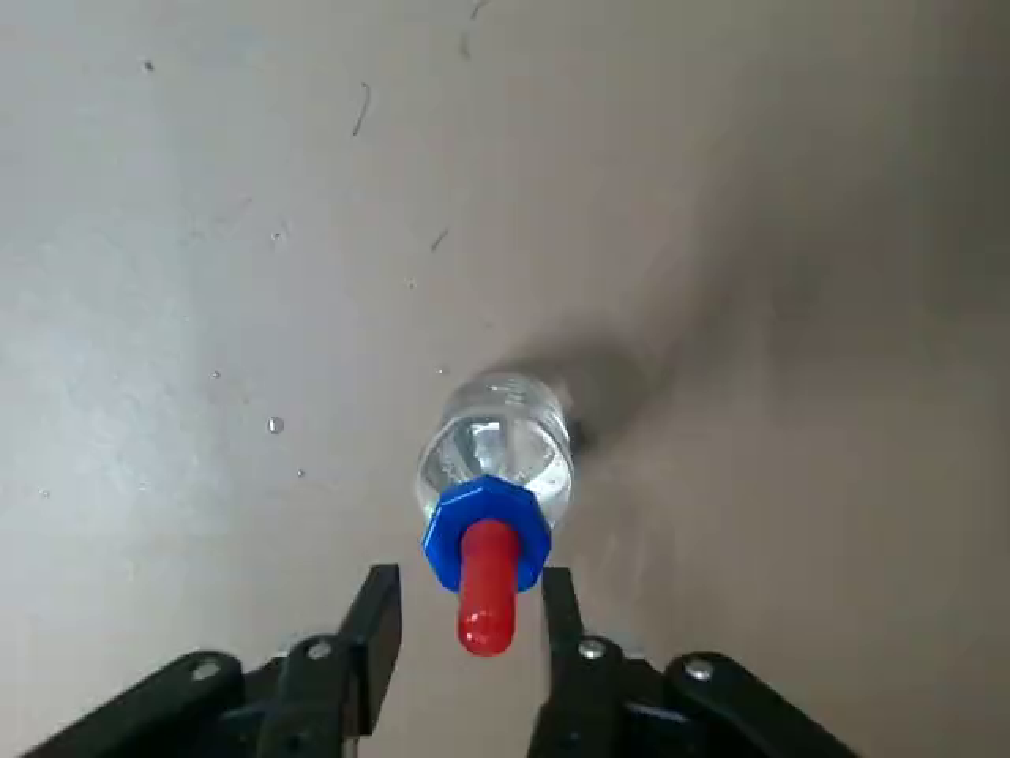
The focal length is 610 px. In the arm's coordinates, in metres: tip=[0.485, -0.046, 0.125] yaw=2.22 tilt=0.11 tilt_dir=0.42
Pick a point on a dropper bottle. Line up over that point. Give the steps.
Dropper bottle: at (491, 482)
Spot straight below the gripper: (473, 595)
Gap right in the image ≈ 0.004 m
Gap up in the image ≈ 0.021 m
Image right, in the arm's axes = (cos(yaw), sin(yaw)) = (cos(2.22), sin(2.22)) = (-0.605, 0.797)
Image up, in the arm's axes = (-sin(yaw), cos(yaw)) = (-0.797, -0.605)
Move = gap right × image right + gap up × image up = 0.004 × (-0.605, 0.797) + 0.021 × (-0.797, -0.605) = (-0.019, -0.010) m
New position = tip + move = (0.485, -0.046) + (-0.019, -0.010) = (0.466, -0.056) m
Distance to move = √((-0.019)² + (-0.010)²) = 0.021 m
Lined up before the move (within 0.02 m)? 0.021 ≥ 0.02, so no
